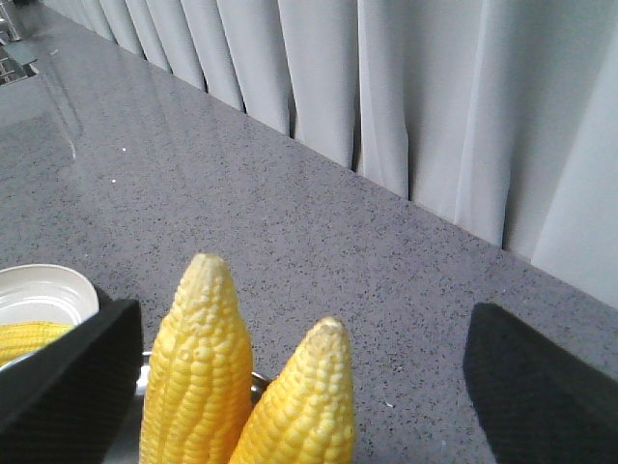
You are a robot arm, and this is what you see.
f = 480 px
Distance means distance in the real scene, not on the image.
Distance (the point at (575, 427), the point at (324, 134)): 21.6 in
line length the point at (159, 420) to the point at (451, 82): 14.8 in
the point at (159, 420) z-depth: 7.5 in
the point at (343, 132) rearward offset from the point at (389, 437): 9.6 in
